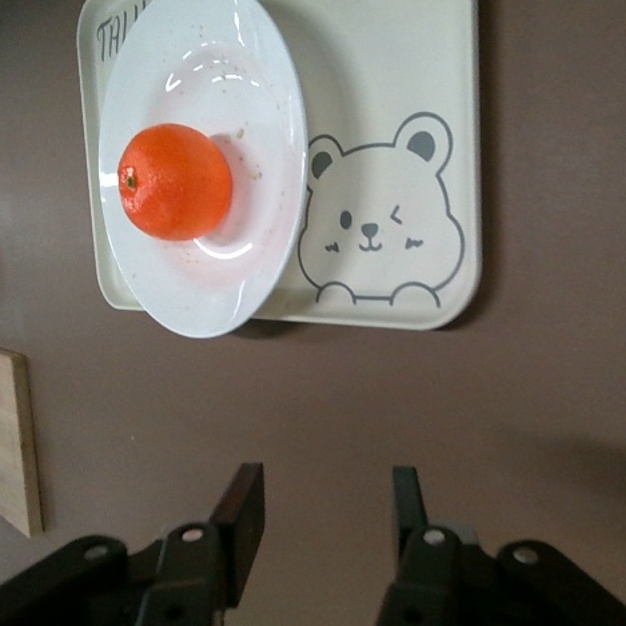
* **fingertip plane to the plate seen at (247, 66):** 18.7 cm
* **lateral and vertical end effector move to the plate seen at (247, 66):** 6.0 cm to the left / 19.3 cm up
